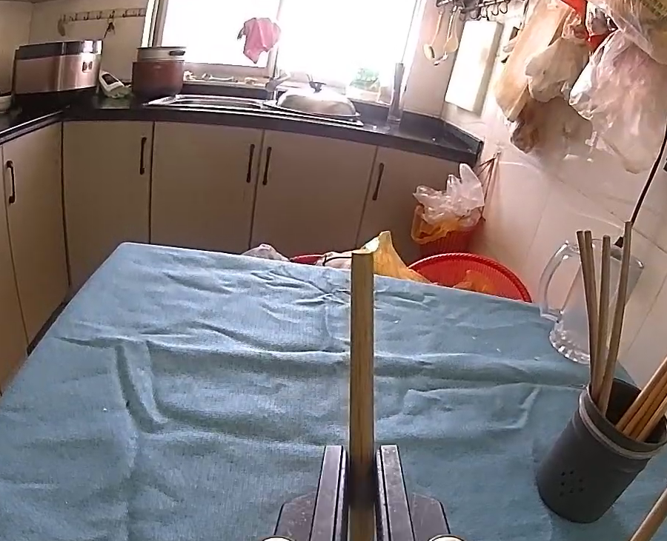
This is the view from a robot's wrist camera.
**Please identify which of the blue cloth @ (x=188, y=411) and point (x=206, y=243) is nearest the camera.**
the blue cloth @ (x=188, y=411)

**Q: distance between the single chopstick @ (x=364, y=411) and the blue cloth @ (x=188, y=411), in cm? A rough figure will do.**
27 centimeters

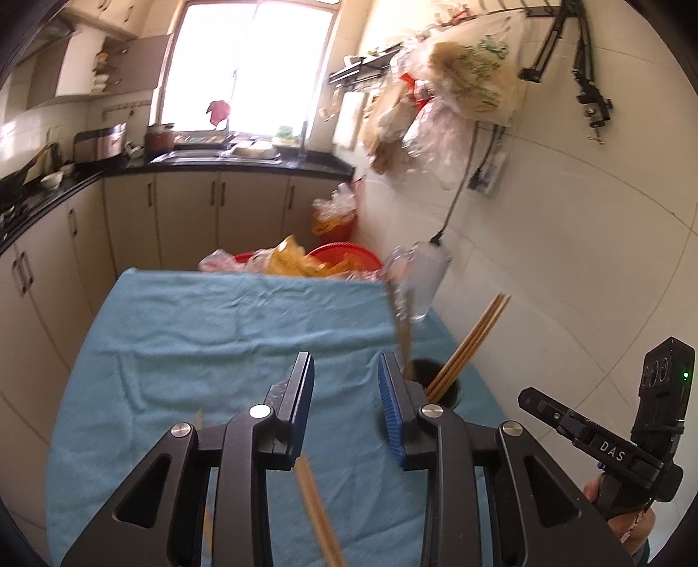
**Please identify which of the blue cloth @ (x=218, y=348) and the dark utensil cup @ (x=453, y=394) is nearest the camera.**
the dark utensil cup

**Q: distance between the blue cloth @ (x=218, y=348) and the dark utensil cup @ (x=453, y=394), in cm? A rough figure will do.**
33 centimeters

